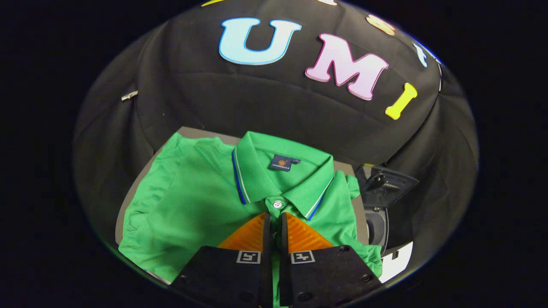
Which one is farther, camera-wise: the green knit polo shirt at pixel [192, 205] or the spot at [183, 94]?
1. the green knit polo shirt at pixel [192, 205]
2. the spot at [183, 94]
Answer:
2
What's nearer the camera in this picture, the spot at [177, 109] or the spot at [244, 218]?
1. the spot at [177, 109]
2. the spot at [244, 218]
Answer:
2
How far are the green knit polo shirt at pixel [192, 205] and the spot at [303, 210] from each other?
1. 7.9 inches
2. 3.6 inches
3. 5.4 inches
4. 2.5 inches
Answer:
3
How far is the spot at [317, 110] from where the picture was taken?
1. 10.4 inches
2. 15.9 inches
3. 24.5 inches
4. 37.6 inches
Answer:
3
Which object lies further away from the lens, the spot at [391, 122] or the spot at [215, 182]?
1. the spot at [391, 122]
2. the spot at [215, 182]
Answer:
1
